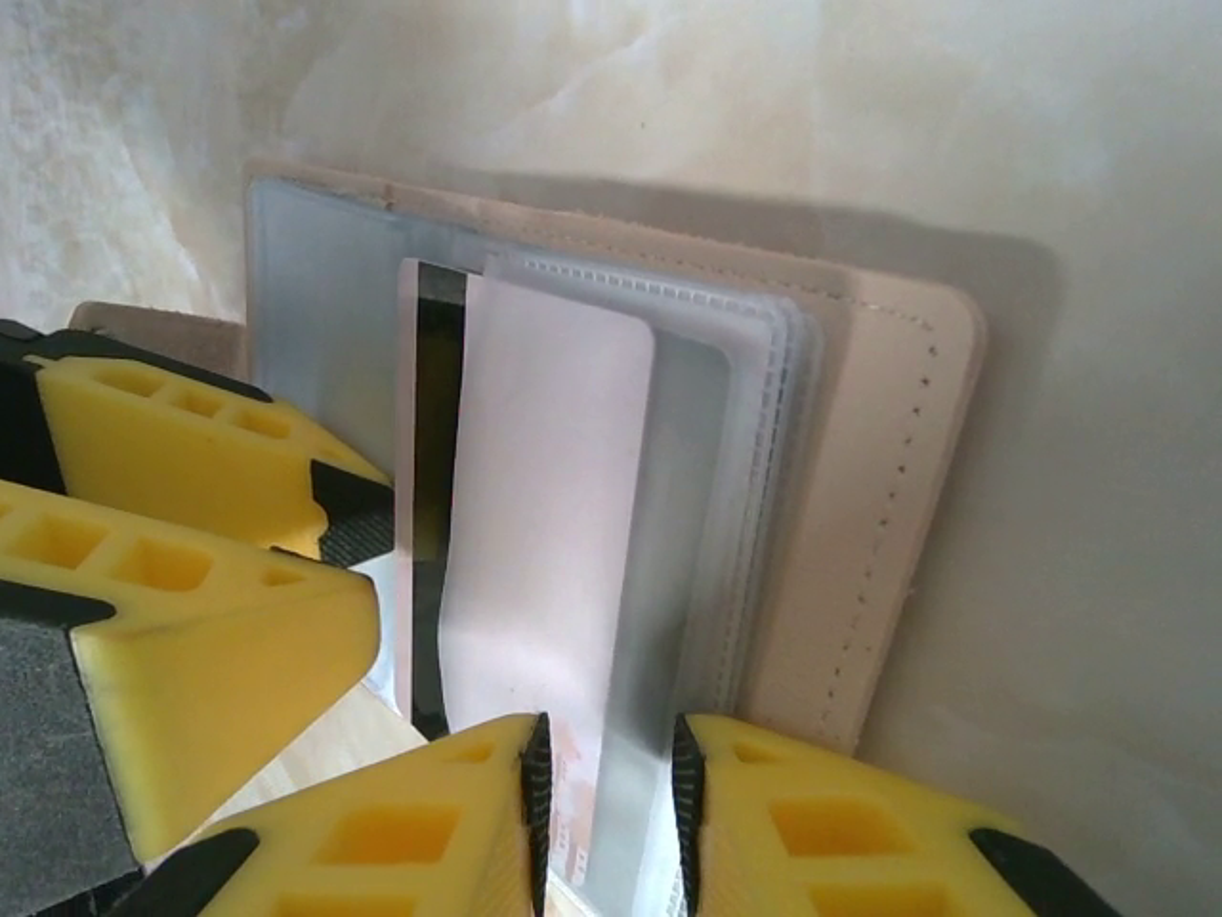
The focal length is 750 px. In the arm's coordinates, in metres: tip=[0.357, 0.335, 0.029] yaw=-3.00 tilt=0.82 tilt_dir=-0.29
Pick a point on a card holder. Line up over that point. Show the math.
Card holder: at (860, 497)
Where the gripper would land: (648, 733)
Gap right in the image ≈ 0.024 m
Gap up in the image ≈ 0.034 m
Image right, in the arm's axes = (cos(yaw), sin(yaw)) = (cos(-3.00), sin(-3.00)) = (-0.990, -0.141)
Image up, in the arm's axes = (-sin(yaw), cos(yaw)) = (0.141, -0.990)
Move = gap right × image right + gap up × image up = 0.024 × (-0.990, -0.141) + 0.034 × (0.141, -0.990) = (-0.019, -0.037) m
Goal = tip + move = (0.357, 0.335) + (-0.019, -0.037) = (0.338, 0.298) m
Length of the move = √((-0.019)² + (-0.037)²) = 0.042 m
Lined up before the move (within 0.02 m)? 0.042 ≥ 0.02, so no
